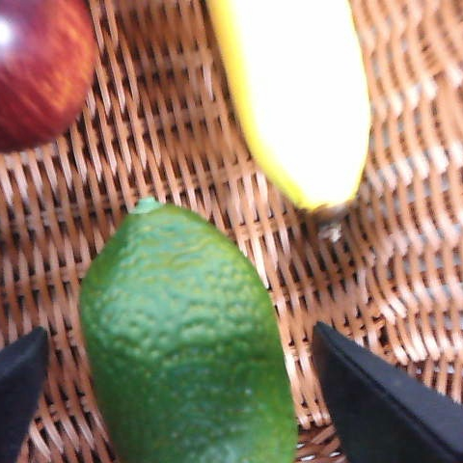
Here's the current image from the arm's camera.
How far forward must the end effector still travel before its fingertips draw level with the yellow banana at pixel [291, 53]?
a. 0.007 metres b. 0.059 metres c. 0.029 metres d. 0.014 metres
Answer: c. 0.029 metres
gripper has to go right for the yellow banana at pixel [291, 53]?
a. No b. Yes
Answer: b. Yes
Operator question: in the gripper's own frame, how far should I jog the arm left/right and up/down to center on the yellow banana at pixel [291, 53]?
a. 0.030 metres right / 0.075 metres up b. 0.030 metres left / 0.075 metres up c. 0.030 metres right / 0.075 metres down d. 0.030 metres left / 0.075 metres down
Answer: a. 0.030 metres right / 0.075 metres up
